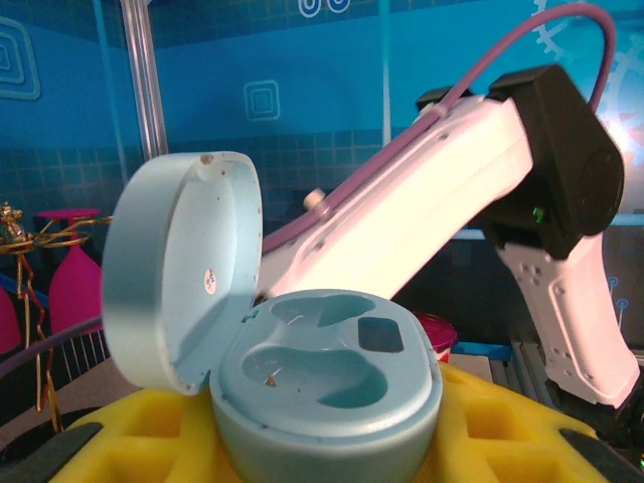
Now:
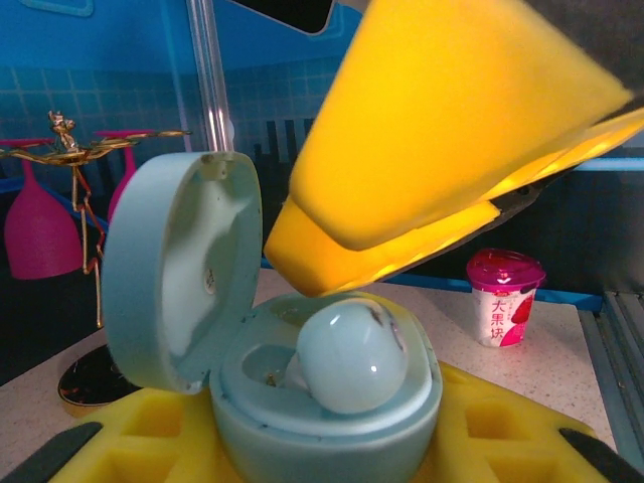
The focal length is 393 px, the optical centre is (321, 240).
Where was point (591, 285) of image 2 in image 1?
[501, 336]
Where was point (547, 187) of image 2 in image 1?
[459, 253]
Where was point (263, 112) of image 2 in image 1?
hidden
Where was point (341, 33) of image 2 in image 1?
[278, 117]
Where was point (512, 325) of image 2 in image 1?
hidden
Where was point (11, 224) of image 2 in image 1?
out of view
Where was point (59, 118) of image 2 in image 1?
[7, 209]
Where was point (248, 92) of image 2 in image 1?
hidden
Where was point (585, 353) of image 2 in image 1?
hidden
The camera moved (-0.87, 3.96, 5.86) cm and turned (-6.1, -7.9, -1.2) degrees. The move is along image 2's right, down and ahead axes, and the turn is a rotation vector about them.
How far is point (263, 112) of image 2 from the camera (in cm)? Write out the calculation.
In image 1: hidden, so can't triangulate
Estimated depth ≈ 80.1 cm
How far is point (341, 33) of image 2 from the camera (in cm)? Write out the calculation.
In image 1: (278, 117)
Lens distortion: small
Without the rotation = (278, 117) rotated by (6.1, 7.9, 1.2) degrees = (335, 70)
Parallax in y = 70 − 33 = 37 px
Pixels from centre = 70 − 240 = -170 px
Depth = (focal length × move down − pixels from centre × move ahead) ÷ parallax = (393 × 3.96 − (-170) × 5.86) ÷ 37 = (1556.28 − (-996.2)) ÷ 37 = 2552.48 ÷ 37 = 69.0 cm
